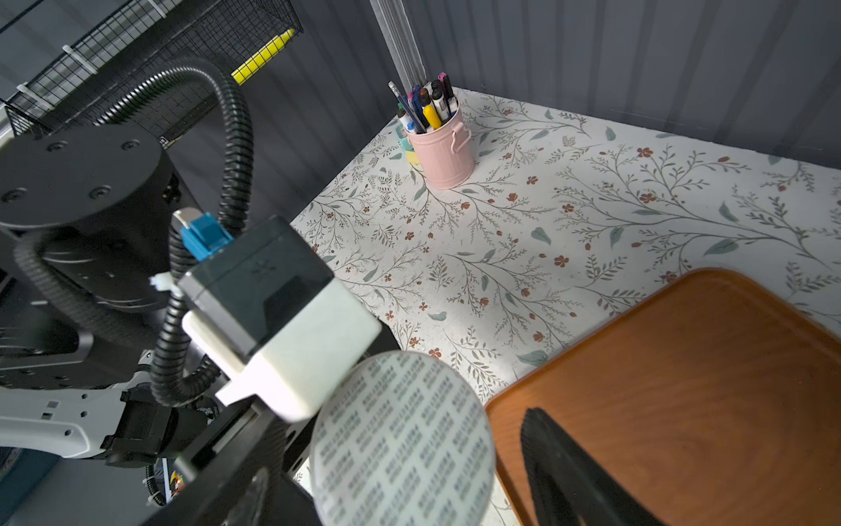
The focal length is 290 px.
Operator: Which way is the floral-printed table cover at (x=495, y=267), left or right of the gripper jaws?
Robot: Right.
Operator: hmm, the wooden tray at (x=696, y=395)... left of my hand or right?
Robot: Right.
Operator: What distance lies between the white printed lid and the tips of the gripper?
Robot: 2.1 cm.
